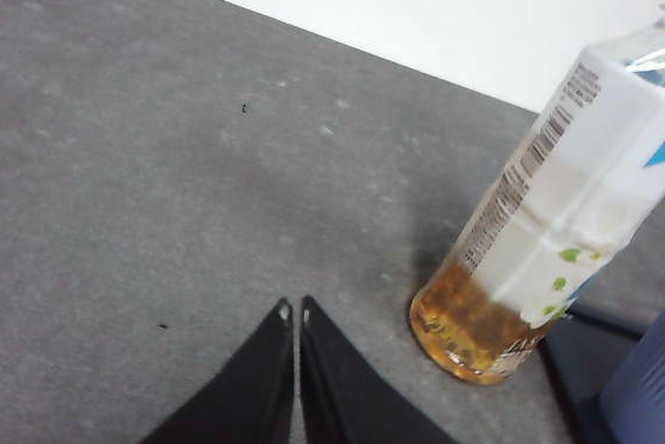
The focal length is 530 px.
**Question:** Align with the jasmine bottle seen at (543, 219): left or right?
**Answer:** right

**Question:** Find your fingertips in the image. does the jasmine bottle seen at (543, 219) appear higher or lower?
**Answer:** higher

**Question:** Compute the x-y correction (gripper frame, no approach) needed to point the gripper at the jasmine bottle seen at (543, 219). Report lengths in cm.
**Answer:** 10.7 to the right, then 2.5 down

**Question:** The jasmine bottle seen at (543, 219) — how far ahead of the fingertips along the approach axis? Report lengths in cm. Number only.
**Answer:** 11.0

